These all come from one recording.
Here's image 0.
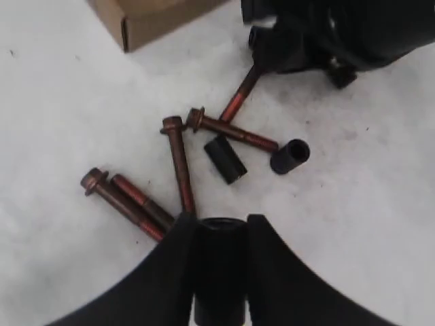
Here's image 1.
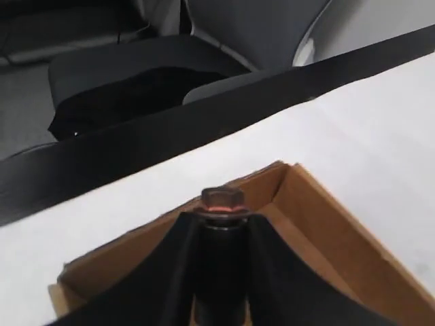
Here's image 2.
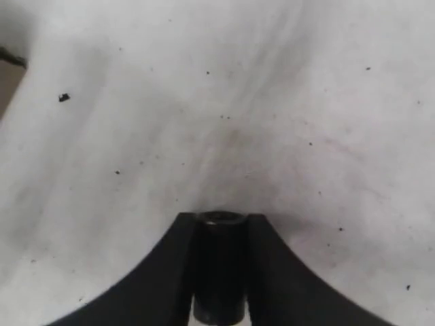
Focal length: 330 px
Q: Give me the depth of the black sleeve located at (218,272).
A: 9.8 cm
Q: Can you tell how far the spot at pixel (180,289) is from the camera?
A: 7.8 cm
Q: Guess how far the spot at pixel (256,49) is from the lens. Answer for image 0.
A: 25.0 cm
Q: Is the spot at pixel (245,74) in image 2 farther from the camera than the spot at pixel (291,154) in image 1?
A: no
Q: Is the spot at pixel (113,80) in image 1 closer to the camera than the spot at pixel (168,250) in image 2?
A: no
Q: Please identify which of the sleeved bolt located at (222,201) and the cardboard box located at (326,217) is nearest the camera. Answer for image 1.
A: the sleeved bolt
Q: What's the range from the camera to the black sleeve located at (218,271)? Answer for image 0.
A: 10.3 cm
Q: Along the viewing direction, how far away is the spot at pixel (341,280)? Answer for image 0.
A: 24.3 cm
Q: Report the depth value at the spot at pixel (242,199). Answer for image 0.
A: 24.2 cm
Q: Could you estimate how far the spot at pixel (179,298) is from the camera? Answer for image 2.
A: 7.7 cm
